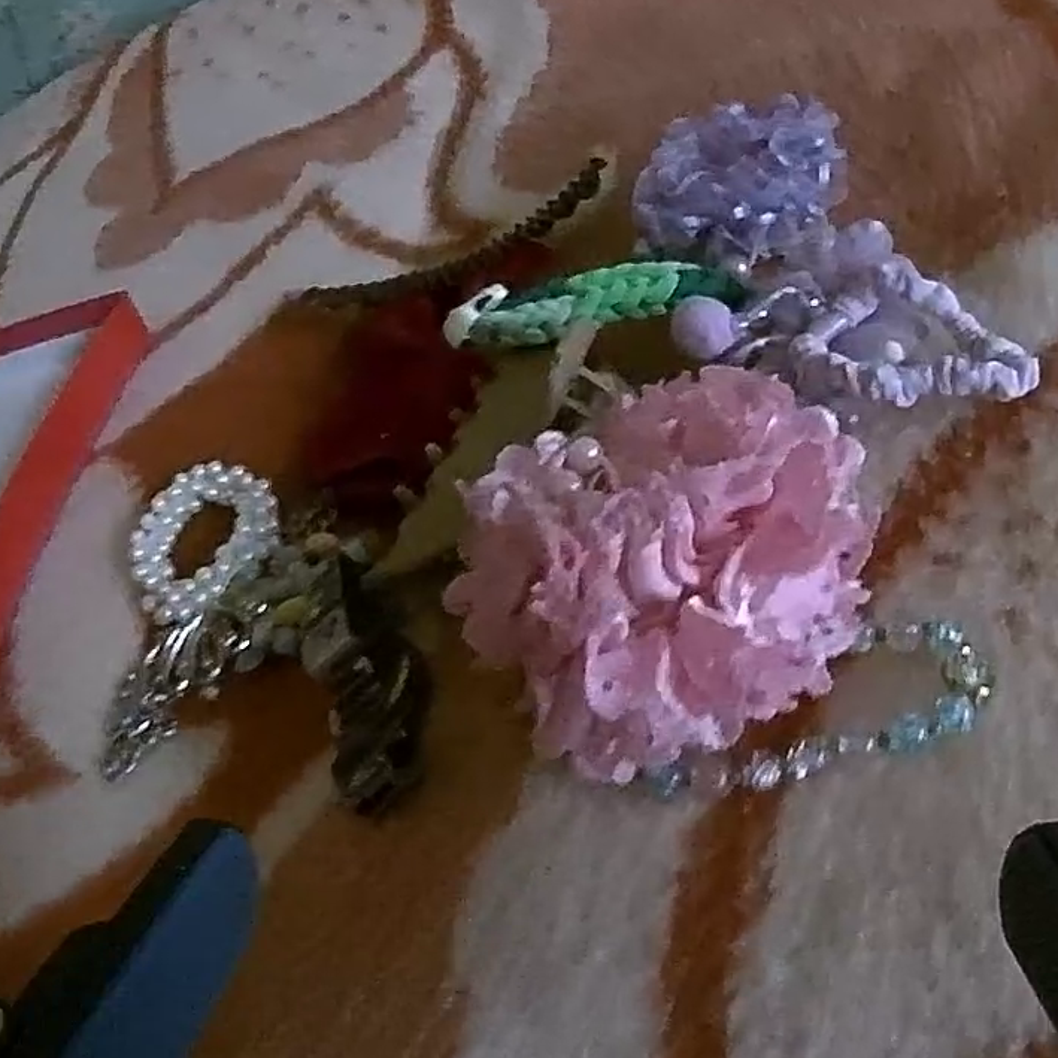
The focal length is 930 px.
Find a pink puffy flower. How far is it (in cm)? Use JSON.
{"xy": [661, 567], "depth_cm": 16.5}
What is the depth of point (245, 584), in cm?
26.6
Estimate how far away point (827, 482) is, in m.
0.171
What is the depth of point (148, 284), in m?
0.398
